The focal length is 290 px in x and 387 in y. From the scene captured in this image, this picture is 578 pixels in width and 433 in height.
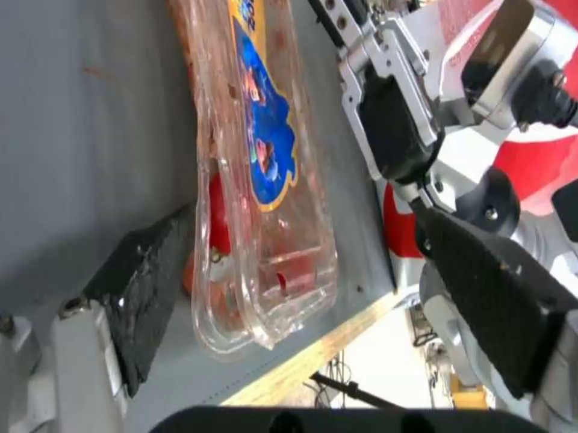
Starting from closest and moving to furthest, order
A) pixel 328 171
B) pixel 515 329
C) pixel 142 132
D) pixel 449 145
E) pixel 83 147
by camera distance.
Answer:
pixel 515 329
pixel 83 147
pixel 142 132
pixel 449 145
pixel 328 171

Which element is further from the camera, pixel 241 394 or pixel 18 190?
pixel 241 394

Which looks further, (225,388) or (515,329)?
(225,388)

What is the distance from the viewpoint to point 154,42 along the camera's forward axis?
14.1cm

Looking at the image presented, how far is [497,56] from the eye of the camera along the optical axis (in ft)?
0.459

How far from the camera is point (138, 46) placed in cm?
13.2

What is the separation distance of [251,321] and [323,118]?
0.746 feet

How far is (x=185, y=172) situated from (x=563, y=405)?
14.3 centimetres

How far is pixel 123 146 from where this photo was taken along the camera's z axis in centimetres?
11.7

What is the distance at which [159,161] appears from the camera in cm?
13.0

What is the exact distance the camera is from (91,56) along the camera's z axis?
0.113 m

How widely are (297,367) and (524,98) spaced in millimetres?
164

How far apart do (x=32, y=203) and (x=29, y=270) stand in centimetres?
1.5

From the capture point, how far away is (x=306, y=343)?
0.202m

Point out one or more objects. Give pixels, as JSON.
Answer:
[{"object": "tray", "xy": [265, 180]}]

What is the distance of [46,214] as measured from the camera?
91 millimetres

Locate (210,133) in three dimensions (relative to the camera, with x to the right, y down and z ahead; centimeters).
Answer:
(-3.4, -2.7, 12.7)

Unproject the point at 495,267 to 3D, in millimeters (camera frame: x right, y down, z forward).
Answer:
(59, 11, 83)
